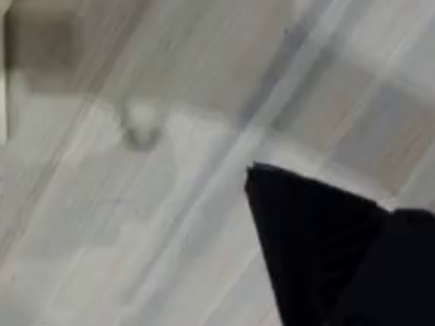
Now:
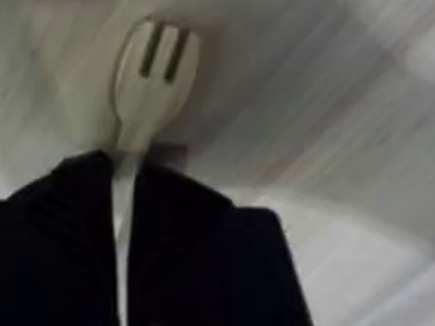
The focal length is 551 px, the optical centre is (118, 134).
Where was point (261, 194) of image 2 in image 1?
[96, 96]
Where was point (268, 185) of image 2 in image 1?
[100, 89]
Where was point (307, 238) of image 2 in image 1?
[139, 129]
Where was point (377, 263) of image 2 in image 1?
[195, 146]
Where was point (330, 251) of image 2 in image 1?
[158, 139]
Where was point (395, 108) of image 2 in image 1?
[167, 21]
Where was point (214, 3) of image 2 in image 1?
out of view
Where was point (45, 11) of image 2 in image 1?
out of view
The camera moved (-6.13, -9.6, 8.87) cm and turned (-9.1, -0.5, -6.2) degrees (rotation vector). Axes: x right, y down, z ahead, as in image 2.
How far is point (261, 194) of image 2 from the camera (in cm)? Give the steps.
Match in image 1: (96, 96)
Lens distortion: small
Without the rotation = (96, 96) rotated by (9.1, 0.5, 6.2) degrees = (109, 5)
Shift in y = 5 - 194 = -189 px
Pixels from centre = 5 - 134 = -129 px
Depth = (focal length * move down - pixels from centre * move ahead) / shift = (551 * (-9.6) - (-129) * 8.87) / (-189) = (-5289.6 - (-1144.23)) / (-189) = -4145.37 / (-189) = 21.9 cm
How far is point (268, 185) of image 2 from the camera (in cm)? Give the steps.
Match in image 1: (100, 89)
Lens distortion: small
Without the rotation = (100, 89) rotated by (9.1, 0.5, 6.2) degrees = (114, -2)
Shift in y = -2 - 185 = -187 px
Pixels from centre = -2 - 134 = -136 px
Depth = (focal length * move down - pixels from centre * move ahead) / shift = (551 * (-9.6) - (-136) * 8.87) / (-187) = (-5289.6 - (-1206.32)) / (-187) = -4083.28 / (-187) = 21.8 cm
